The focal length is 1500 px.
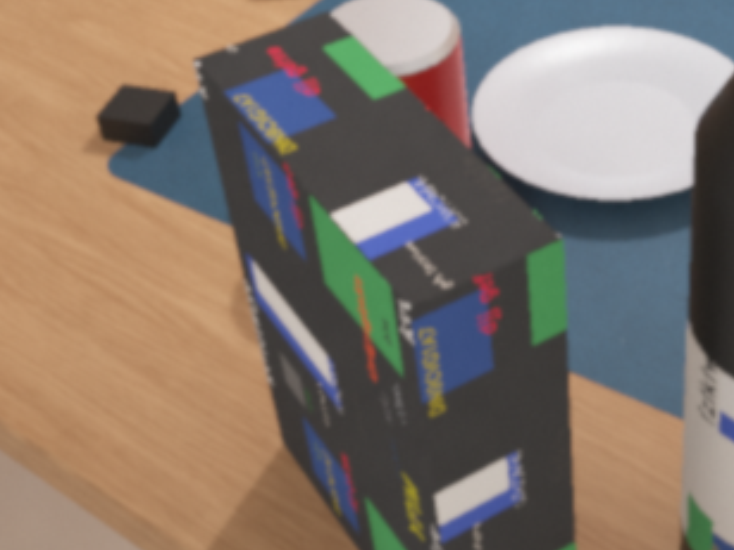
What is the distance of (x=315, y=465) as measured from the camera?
26.54 inches

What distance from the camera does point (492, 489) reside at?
53.5 cm

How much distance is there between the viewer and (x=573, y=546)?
58.3 centimetres

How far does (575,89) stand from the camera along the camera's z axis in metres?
0.89

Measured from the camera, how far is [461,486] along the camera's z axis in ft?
1.72

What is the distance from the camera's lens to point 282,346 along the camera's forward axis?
0.64m

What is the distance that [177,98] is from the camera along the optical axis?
35.97 inches

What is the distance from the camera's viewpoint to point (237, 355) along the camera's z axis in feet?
2.52

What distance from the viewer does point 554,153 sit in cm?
85.0
